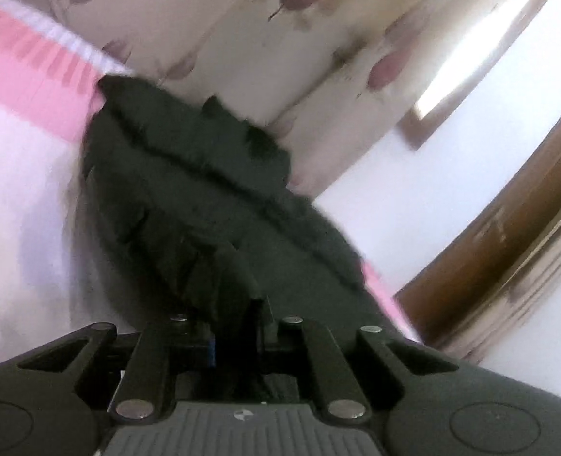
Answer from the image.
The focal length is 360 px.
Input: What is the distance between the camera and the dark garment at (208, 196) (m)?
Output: 0.409 m, roughly.
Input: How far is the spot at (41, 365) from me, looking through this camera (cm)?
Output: The depth is 6.7 cm.
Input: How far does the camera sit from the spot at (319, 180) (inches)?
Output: 35.6 in, roughly.
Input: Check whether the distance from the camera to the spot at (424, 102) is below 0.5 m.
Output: No
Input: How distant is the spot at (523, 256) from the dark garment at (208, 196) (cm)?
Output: About 160.6 cm.
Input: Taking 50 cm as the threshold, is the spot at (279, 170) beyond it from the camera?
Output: Yes
